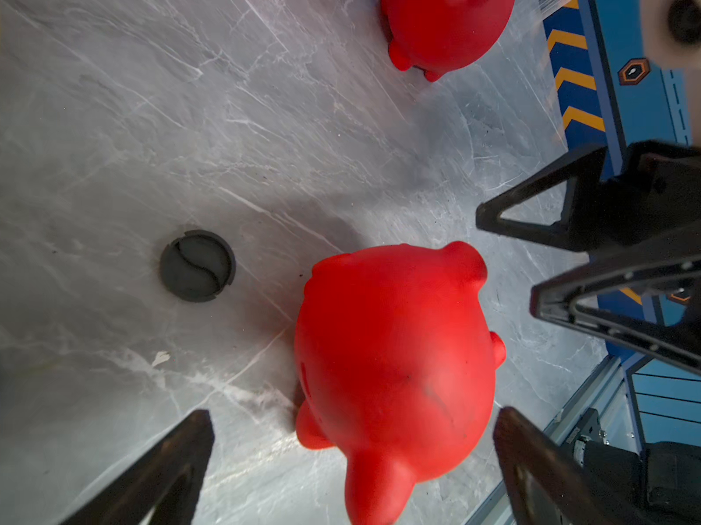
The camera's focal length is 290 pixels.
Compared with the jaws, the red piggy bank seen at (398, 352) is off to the right.
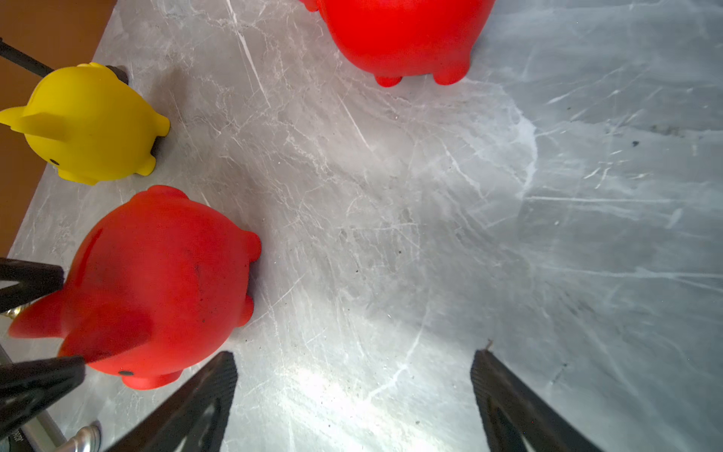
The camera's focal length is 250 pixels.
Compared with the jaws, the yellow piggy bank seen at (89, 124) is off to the left.
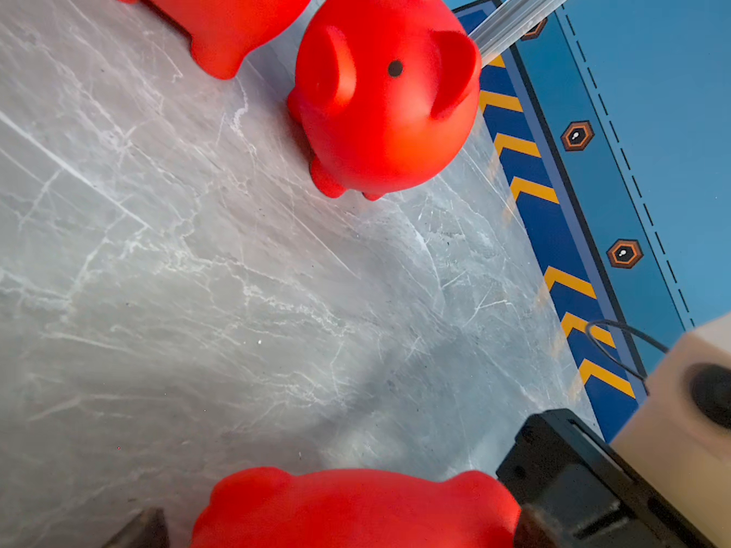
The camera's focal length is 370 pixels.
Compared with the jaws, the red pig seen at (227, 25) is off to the left.
